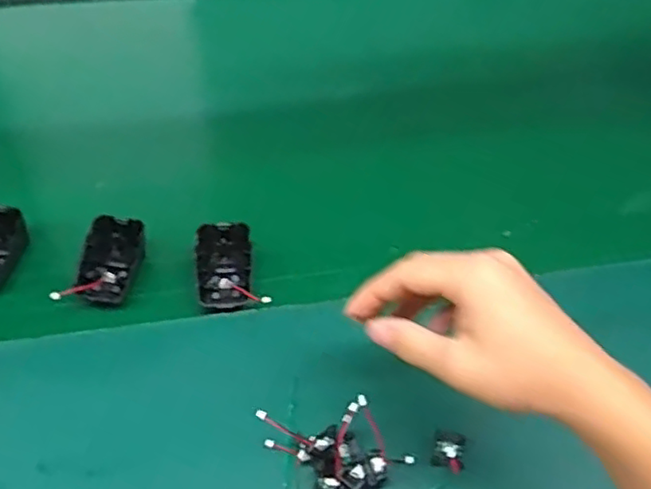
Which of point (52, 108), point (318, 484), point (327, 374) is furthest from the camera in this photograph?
point (52, 108)

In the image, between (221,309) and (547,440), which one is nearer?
(547,440)

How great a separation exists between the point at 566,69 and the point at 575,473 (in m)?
0.578

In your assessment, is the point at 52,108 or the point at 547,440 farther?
the point at 52,108

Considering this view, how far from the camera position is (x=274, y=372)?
0.497 meters

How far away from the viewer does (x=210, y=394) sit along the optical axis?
1.614 ft

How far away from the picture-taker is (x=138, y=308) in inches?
20.39

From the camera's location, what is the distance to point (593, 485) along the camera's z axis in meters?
0.404

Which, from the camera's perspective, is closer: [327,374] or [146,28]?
[327,374]

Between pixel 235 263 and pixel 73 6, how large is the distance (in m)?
0.506

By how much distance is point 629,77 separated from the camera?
81.0 cm

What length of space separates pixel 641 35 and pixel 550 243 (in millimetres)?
319

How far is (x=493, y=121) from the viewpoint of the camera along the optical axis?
0.818 metres

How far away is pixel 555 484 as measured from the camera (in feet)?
1.361

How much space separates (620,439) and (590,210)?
1.714 ft

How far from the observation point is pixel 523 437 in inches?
16.96

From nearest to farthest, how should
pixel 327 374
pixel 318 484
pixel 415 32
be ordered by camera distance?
pixel 318 484
pixel 327 374
pixel 415 32

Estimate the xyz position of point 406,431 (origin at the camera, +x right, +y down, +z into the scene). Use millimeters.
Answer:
(57, 132, 447)

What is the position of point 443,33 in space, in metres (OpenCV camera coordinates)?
(0.158, -0.284, 0.849)

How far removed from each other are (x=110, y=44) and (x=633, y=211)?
0.667 m

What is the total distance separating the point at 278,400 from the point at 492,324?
0.227 metres

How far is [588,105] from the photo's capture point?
31.18 inches

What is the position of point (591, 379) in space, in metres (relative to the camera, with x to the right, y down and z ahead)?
(0.124, 0.063, 0.295)
